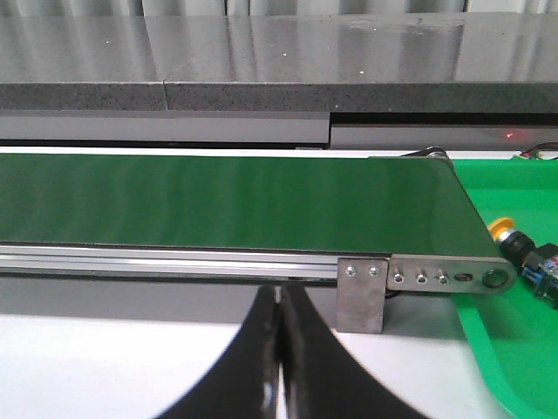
Input: the depth at the spot at pixel (347, 265)? Give it in centimeters. Roughly is fine. Use a full sentence.
Output: The depth at the spot at pixel (347, 265) is 29 cm.
Input: ok so the spot at pixel (387, 368) and the spot at pixel (227, 293), which one is further away from the camera in this shot
Use a full sentence.
Output: Between the spot at pixel (387, 368) and the spot at pixel (227, 293), the more distant from the lens is the spot at pixel (227, 293).
Input: What distance separates the spot at pixel (171, 291) from the camera? Give it in centimeters. Roughly is fine. Use a full sentence.
Output: Seen from the camera, the spot at pixel (171, 291) lies at a depth of 36 cm.
Input: Estimate how far from the lens the spot at pixel (244, 239) is. Give it in centimeters. Roughly is fine. Use a full sentence.
Output: Judging by eye, the spot at pixel (244, 239) is 30 cm from the camera.
Input: Which is farther away in this picture, the spot at pixel (396, 147) or the spot at pixel (502, 277)? Use a full sentence.
Output: Depth comparison of the spot at pixel (396, 147) and the spot at pixel (502, 277): the farther is the spot at pixel (396, 147).
Input: Please give distance of the spot at pixel (387, 368) from the spot at pixel (502, 277). Give it in centimeters. Roughly is fine. Use a full sentence.
Output: As the crow flies, the spot at pixel (387, 368) to the spot at pixel (502, 277) is 10 cm.
Input: For the log: distance between the spot at pixel (347, 265) and the spot at pixel (171, 291)? Give it in centimeters. Roughly is fine. Use a full sentence.
Output: Going straight from the spot at pixel (347, 265) to the spot at pixel (171, 291) covers 16 cm.
